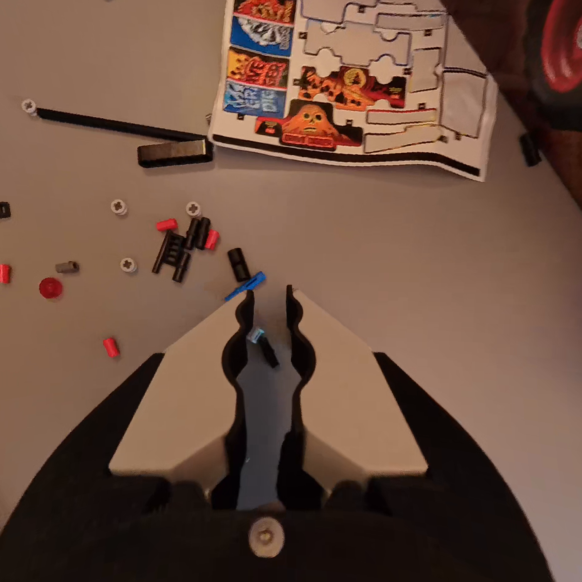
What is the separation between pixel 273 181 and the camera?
171 millimetres

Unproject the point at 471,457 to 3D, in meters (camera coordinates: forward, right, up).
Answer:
(0.065, 0.038, -0.036)

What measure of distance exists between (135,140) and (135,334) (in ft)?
0.34

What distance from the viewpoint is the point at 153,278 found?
0.16 meters

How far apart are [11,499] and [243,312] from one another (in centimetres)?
16.7

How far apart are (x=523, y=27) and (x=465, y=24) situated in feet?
0.10

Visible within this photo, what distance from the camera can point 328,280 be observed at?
0.17 meters

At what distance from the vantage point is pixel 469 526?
0.05 m

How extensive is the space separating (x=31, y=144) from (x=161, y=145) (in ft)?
0.25

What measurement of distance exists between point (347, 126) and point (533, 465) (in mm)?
197

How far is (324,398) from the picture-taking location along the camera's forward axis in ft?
0.25

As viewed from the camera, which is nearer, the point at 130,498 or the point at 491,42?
the point at 130,498

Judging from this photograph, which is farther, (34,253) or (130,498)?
(34,253)

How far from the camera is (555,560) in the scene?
15.1 cm

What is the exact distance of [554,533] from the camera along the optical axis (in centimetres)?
15.2

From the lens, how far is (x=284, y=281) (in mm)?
165

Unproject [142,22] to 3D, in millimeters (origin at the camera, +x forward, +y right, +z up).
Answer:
(180, -82, 144)

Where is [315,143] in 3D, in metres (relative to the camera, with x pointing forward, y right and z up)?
(0.172, 0.011, 0.075)

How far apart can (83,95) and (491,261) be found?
235 millimetres

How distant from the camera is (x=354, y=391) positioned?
8.0 cm
